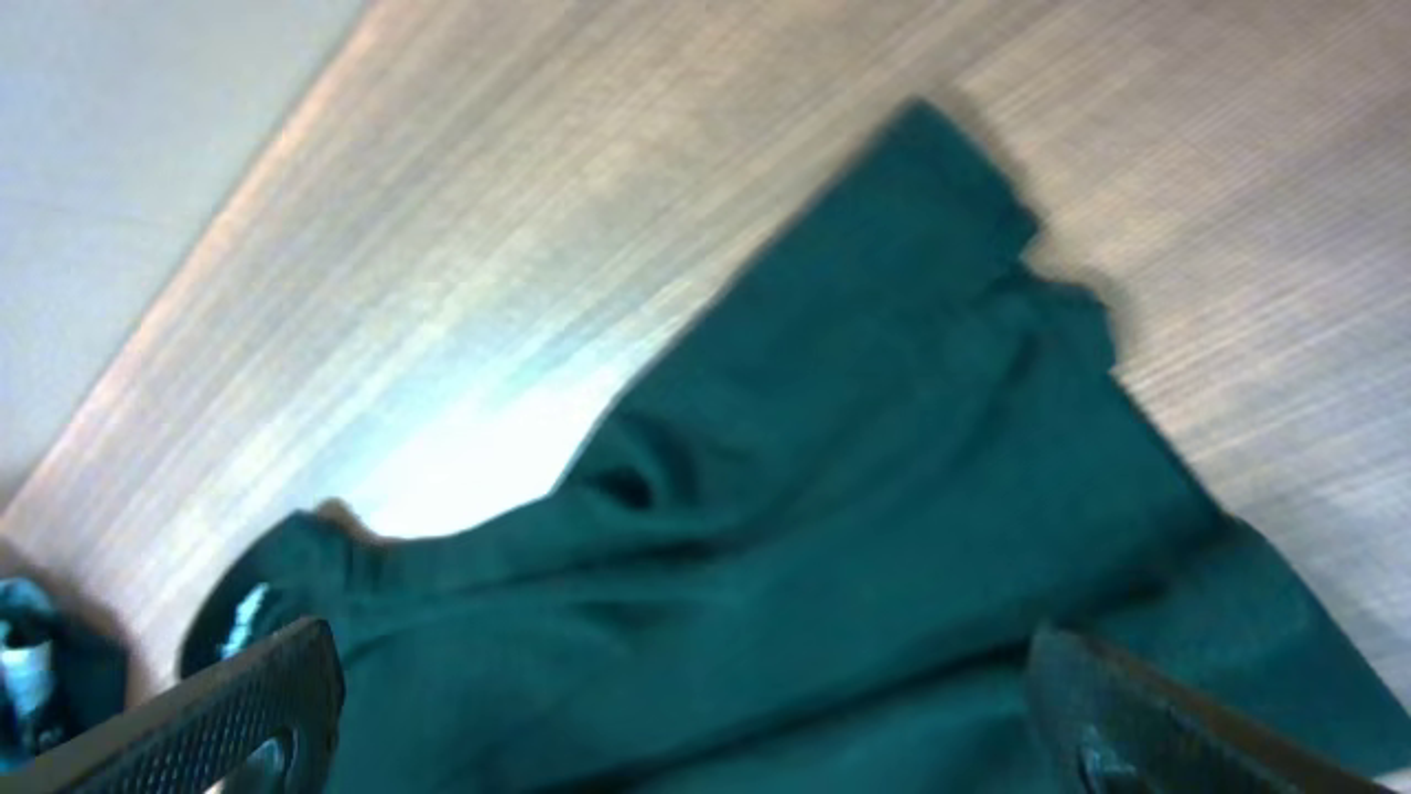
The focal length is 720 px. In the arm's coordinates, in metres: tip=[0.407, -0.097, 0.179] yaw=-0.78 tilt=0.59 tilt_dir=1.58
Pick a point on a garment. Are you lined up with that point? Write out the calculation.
Garment: pixel (878, 486)
Spot straight below the gripper: (920, 479)
Offset right in the image ≈ -0.016 m
Offset up in the image ≈ -0.003 m
Image right, in the arm's axes = (cos(yaw), sin(yaw)) = (cos(-0.78), sin(-0.78)) = (0.711, -0.703)
Image up, in the arm's axes = (-sin(yaw), cos(yaw)) = (0.703, 0.711)
Move = offset right × image right + offset up × image up = -0.016 × (0.711, -0.703) + (-0.003) × (0.703, 0.711) = (-0.013, 0.009) m
Goal = tip + move = (0.407, -0.097) + (-0.013, 0.009) = (0.394, -0.088) m
Distance to move = √((-0.013)² + 0.009²) = 0.016 m
Lined up (within 0.02 m)? 0.016 < 0.02, so yes
